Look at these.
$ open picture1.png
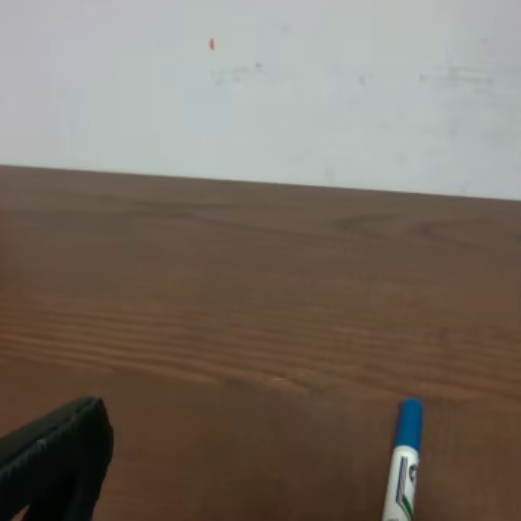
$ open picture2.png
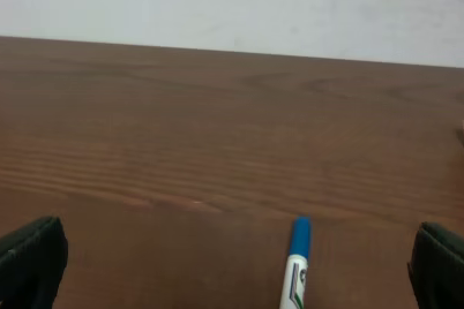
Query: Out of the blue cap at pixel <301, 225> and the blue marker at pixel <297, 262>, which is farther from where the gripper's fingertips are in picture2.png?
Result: The blue cap
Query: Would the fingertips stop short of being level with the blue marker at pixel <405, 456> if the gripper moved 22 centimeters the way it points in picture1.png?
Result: No
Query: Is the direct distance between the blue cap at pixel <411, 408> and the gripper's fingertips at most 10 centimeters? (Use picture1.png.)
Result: No
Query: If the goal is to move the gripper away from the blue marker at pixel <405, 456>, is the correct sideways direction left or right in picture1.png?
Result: Left
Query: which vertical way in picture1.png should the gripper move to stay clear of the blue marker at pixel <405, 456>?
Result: Up
